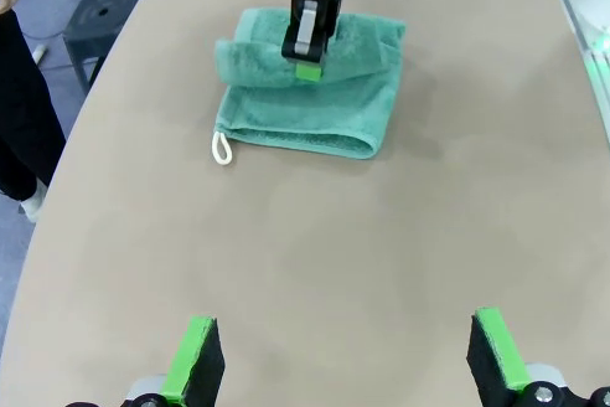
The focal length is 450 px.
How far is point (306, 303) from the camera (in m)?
0.360
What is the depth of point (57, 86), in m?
1.651
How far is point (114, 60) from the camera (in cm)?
49.5
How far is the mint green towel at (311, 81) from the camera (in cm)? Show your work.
True size ≈ 17.6 cm
Edges: (218, 73), (397, 90)
Size in the image = √((397 − 218)² + (90 − 73)²) = 180 px
Distance from the camera = focal length × true size / size in the image = 450 × 17.6 / 180 = 44.0 cm
